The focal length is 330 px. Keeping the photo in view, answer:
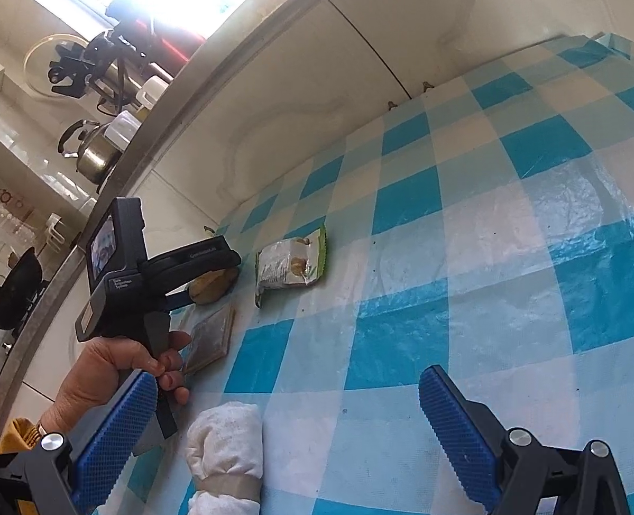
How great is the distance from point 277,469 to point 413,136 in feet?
0.961

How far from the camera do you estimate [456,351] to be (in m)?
0.130

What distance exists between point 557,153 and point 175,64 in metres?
0.870

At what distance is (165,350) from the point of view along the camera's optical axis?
24.0cm

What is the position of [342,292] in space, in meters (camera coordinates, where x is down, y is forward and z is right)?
(0.023, 0.212, 0.017)

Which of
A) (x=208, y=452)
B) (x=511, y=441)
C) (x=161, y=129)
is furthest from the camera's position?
(x=161, y=129)

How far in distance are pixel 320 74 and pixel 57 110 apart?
1.172 metres

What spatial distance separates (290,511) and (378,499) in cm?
4.8

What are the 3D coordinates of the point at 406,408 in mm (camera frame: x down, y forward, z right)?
(65, 127, 40)

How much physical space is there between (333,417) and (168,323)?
0.179 meters

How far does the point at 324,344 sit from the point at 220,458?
0.089 m

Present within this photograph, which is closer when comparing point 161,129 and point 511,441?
point 511,441

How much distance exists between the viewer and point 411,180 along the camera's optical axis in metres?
0.244

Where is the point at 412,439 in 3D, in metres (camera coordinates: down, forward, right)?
(0.073, 0.115, 0.041)

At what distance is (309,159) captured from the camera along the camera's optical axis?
1.464ft

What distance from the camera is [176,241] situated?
650 millimetres

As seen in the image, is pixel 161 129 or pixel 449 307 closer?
pixel 449 307

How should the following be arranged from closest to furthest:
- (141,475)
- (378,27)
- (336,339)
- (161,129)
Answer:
1. (336,339)
2. (141,475)
3. (378,27)
4. (161,129)

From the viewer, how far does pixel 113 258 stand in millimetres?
225

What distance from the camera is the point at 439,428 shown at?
8.9 centimetres

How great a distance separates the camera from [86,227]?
64.6 cm

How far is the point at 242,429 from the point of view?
15.2 cm
